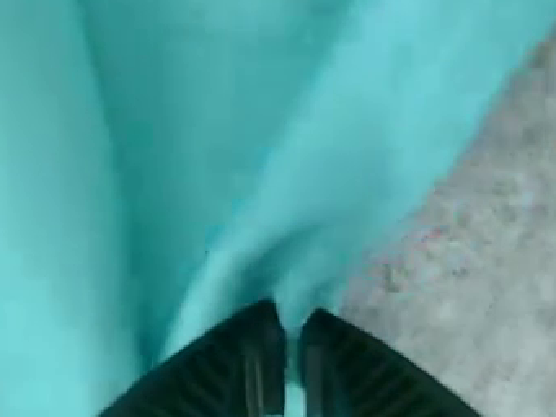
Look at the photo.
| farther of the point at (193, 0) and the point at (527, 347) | The point at (527, 347) |
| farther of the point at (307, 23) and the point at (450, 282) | The point at (450, 282) |
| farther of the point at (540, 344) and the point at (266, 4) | The point at (540, 344) |
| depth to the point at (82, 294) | 13 centimeters |
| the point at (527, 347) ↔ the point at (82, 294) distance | 8 centimeters |
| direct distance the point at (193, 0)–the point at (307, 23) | 2 centimeters |
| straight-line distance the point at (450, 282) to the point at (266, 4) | 6 centimeters |
